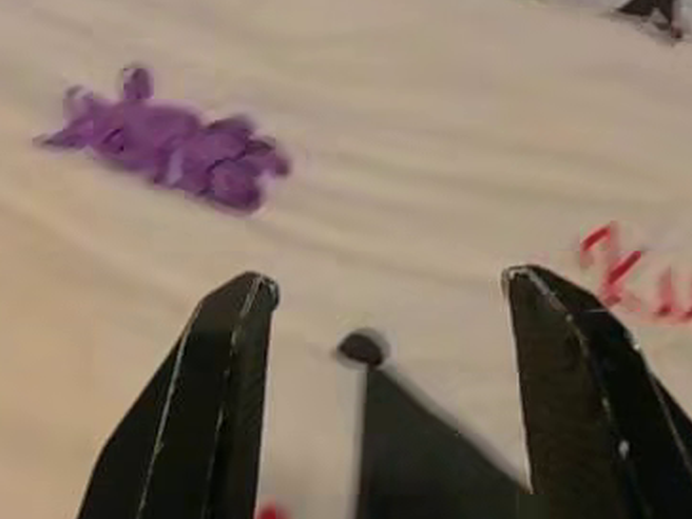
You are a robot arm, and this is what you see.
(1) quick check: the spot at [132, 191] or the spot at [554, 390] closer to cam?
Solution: the spot at [554, 390]
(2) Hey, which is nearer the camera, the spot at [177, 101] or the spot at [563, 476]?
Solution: the spot at [563, 476]
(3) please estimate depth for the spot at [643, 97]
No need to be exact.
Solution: roughly 397mm
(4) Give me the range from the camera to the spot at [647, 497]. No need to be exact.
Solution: roughly 73mm
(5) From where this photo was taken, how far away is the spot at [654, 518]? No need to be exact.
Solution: roughly 71mm
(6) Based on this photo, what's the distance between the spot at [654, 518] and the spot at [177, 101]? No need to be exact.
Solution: roughly 363mm
